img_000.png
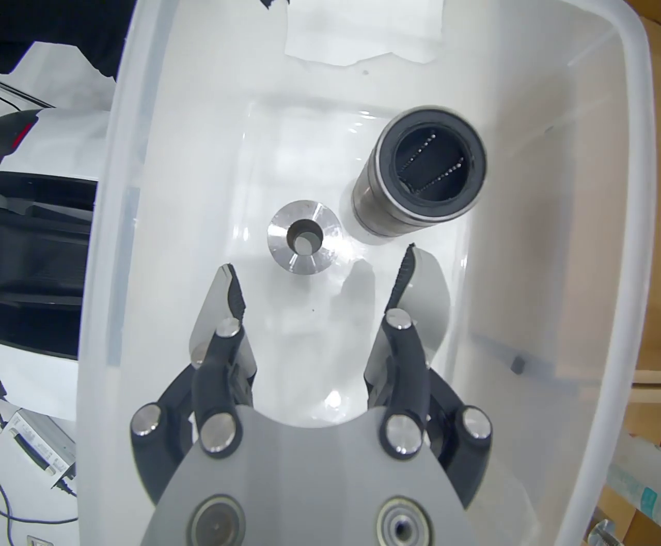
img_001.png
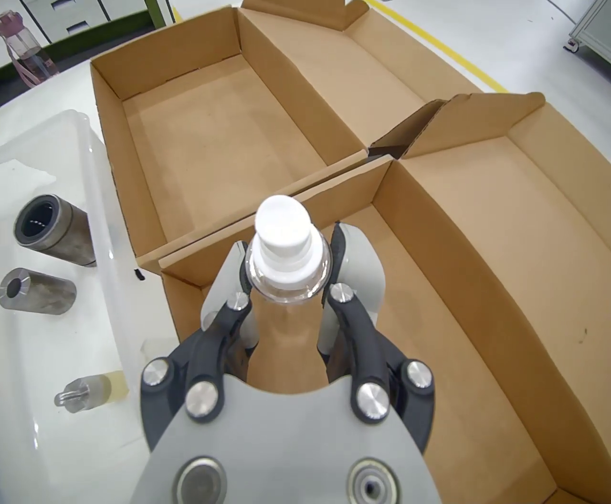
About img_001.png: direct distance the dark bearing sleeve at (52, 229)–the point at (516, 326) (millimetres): 367
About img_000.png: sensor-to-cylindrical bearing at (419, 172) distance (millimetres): 136
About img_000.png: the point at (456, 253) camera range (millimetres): 174
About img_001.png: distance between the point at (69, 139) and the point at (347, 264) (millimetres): 281
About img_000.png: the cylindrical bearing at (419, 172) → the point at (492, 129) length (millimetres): 79
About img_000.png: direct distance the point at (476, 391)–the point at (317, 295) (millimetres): 118
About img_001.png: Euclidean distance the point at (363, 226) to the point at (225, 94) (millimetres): 269
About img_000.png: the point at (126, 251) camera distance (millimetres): 169
